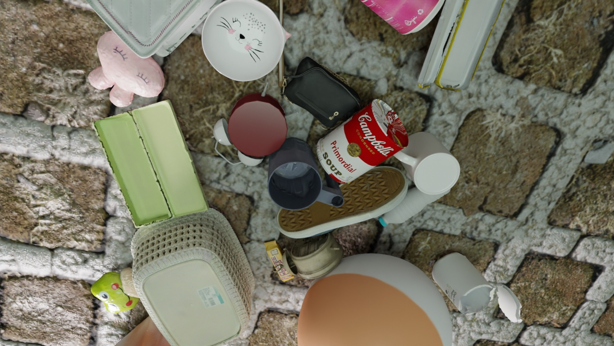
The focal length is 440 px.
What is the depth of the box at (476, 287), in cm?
82.0
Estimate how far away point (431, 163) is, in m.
0.686
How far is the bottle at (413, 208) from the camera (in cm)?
78.7
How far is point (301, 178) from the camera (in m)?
0.672
